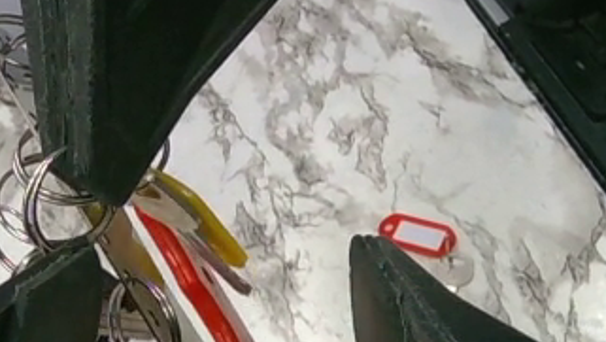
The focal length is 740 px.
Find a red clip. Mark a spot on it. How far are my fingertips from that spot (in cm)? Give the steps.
Where the fingertips would meet: at (224, 255), depth ≈ 14.9 cm
Red clip: at (423, 237), depth ≈ 44.4 cm
Ahead = object depth − fingertip depth = 44.4 − 14.9 = 29.5 cm
Right of the fingertips ≈ 10.5 cm
Down from the fingertips ≈ 2.6 cm
Distance = √(ahead² + right² + down²) = √(29.5² + 10.5² + 2.6²) = 31.4 cm
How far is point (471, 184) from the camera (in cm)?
45.7
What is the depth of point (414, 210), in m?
0.460
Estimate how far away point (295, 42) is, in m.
0.586
